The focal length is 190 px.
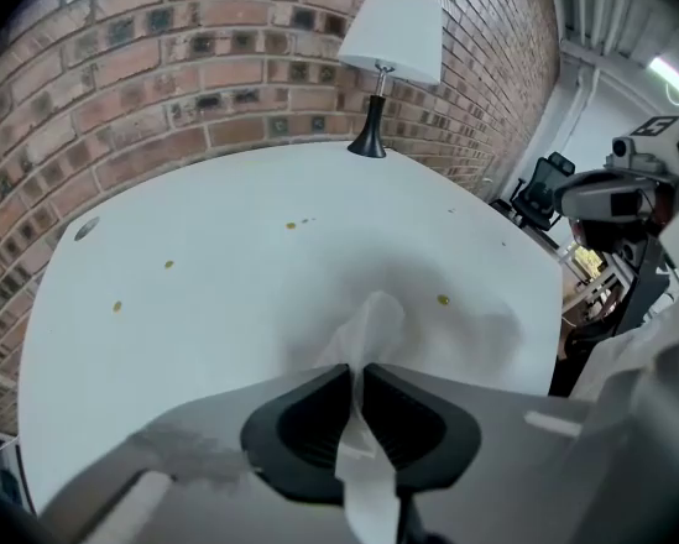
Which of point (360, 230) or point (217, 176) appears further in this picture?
point (217, 176)

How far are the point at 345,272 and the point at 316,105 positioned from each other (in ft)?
1.45

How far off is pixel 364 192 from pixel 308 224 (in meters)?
0.12

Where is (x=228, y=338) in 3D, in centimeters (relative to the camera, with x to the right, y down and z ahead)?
(-7.9, 4.7, 11.9)

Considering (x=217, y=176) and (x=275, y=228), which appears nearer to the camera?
(x=275, y=228)

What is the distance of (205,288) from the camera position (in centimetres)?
14.0

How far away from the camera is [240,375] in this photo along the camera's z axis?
10.5 centimetres

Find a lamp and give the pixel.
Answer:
(391, 35)

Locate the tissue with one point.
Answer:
(370, 320)

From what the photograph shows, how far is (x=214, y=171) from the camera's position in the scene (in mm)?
280

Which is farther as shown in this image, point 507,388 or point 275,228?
point 275,228

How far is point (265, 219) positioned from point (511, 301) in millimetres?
301

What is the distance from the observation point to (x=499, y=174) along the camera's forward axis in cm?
153.2

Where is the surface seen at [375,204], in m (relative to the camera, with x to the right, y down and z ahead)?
(0.050, -0.095, 0.250)

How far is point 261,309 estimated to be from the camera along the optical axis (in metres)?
0.14

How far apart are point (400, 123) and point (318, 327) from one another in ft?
2.28

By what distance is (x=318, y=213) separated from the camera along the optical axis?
220mm

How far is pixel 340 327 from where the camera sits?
5.25 inches

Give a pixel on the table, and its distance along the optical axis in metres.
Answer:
[222, 268], 0.155 metres

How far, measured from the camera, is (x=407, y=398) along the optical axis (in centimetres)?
6.7
